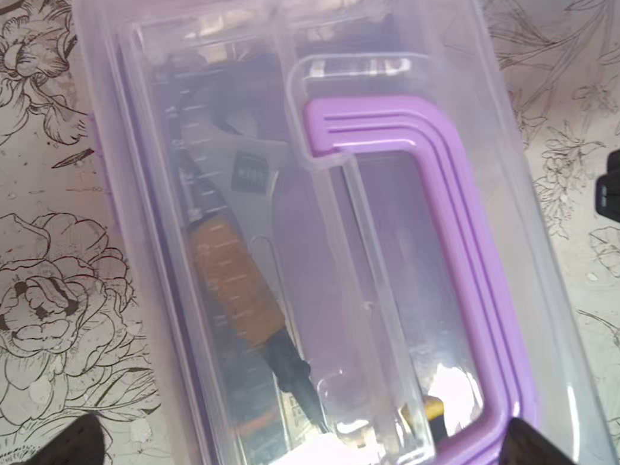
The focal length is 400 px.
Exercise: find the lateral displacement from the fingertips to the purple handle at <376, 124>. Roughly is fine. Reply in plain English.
Roughly 2 cm to the right for the purple handle at <376, 124>.
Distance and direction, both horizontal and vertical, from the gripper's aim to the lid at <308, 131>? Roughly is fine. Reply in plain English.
Move 0 cm to the right and 5 cm up to align with the lid at <308, 131>.
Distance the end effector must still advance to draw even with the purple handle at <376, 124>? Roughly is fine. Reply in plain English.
About 6 cm along the axis.
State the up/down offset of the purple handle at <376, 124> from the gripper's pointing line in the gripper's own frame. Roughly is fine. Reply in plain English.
About 5 cm up.
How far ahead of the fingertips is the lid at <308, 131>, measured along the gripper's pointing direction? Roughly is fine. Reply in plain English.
6 cm ahead.
